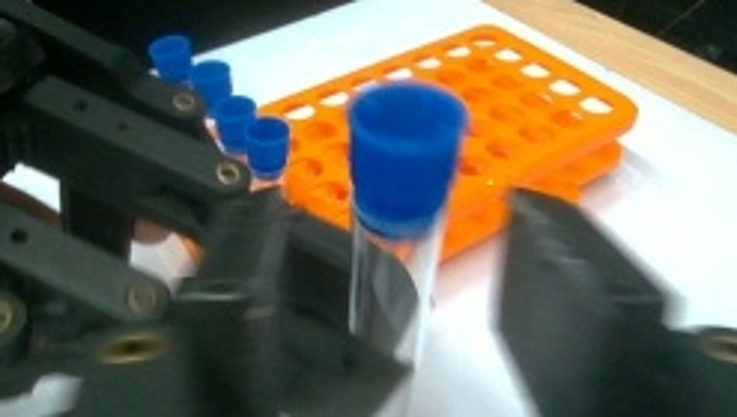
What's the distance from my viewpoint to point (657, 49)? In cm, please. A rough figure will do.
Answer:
It's roughly 53 cm from the lens.
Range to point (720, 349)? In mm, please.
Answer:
70 mm or so.
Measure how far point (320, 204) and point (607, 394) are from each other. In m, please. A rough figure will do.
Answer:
About 0.23 m, straight-line.
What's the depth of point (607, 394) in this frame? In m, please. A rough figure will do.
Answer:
Approximately 0.08 m.
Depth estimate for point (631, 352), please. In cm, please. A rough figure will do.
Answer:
Point (631, 352) sits about 7 cm away.
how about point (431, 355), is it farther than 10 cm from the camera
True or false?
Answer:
true
